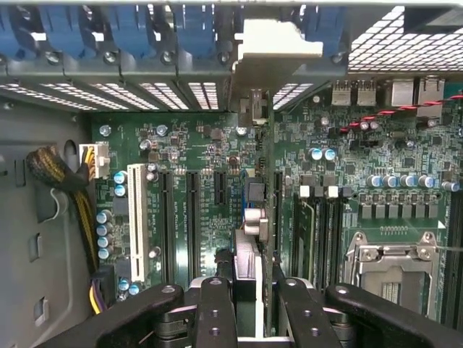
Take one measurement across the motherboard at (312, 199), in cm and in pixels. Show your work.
True size ≈ 27.2 cm
Endpoints: (96, 187), (449, 208)
Size in pixels = √((449 − 96)² + (208 − 187)²) = 354 px
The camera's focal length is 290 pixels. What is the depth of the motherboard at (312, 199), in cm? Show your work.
Distance = focal length × true size ÷ size in pixels = 290 × 27.2 ÷ 354 = 22.3 cm
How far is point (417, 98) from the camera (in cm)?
18.4
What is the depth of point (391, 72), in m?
0.172
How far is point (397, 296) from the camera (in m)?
0.224
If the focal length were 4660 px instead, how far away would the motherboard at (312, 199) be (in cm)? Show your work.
Distance = focal length × true size ÷ size in pixels = 4660 × 27.2 ÷ 354 = 358.1 cm
